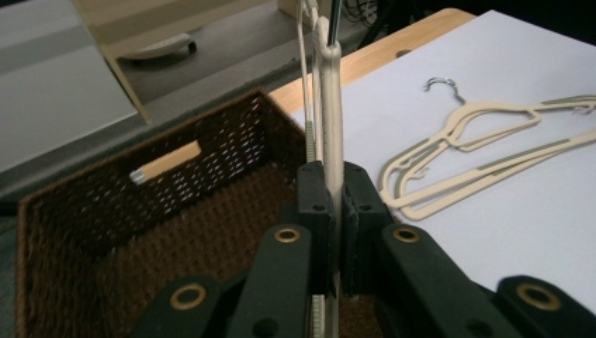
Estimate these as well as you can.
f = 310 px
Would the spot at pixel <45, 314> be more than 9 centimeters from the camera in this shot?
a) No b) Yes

b

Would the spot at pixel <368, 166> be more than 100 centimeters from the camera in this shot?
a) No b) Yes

a

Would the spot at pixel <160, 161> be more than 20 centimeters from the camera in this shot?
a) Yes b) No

a

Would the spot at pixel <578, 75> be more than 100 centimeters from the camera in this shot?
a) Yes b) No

b

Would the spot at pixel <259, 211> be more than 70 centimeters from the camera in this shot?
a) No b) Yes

a

